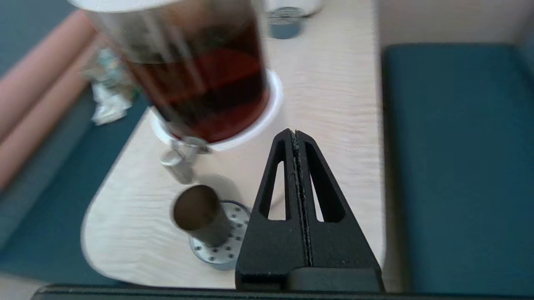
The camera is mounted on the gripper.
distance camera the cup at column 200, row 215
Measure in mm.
435 millimetres

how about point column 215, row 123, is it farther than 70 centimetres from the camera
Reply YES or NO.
NO

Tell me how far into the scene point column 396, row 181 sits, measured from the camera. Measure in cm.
90.8 centimetres

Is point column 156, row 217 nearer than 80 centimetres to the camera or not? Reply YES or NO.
YES

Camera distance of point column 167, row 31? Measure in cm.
24.9 centimetres

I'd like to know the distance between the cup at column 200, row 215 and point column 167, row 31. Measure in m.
0.285 metres

